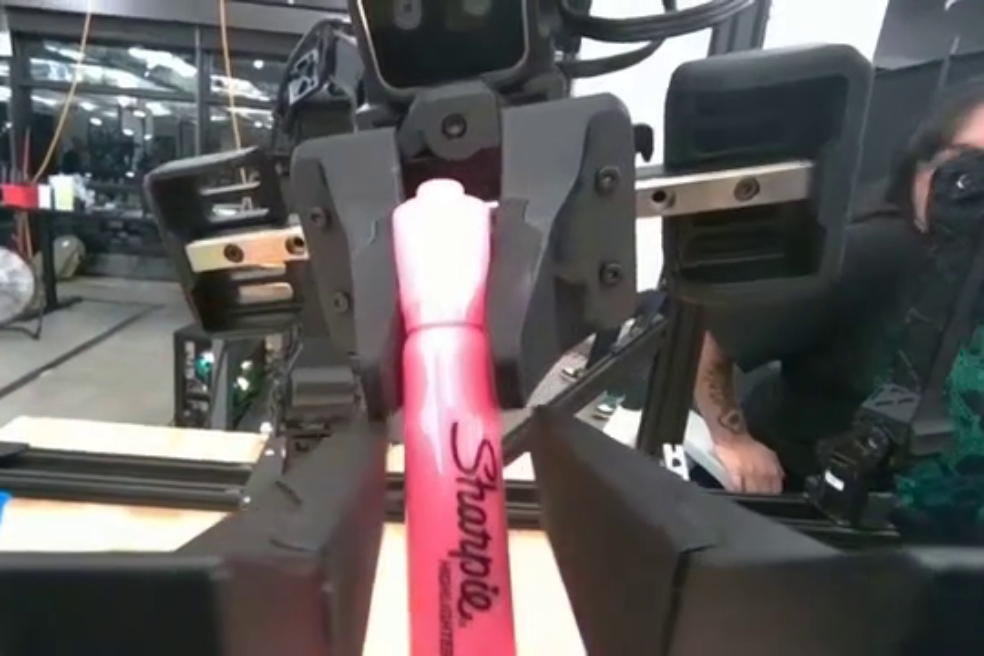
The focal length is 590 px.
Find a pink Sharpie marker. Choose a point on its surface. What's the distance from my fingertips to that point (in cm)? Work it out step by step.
Where the fingertips would meet: pixel (464, 436), depth ~ 11.0 cm
Pink Sharpie marker: pixel (443, 454), depth ~ 9.5 cm
Ahead = object depth - fingertip depth = 9.5 - 11.0 = -1.5 cm
Right of the fingertips ~ -0.5 cm
Down from the fingertips ~ 0.0 cm
Straight-line distance = sqrt(ahead**2 + right**2 + down**2) = sqrt((-1.5)**2 + (-0.5)**2 + 0.0**2) = 1.6 cm
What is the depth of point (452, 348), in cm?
9.9
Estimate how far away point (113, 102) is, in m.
4.29
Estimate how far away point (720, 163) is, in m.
0.16
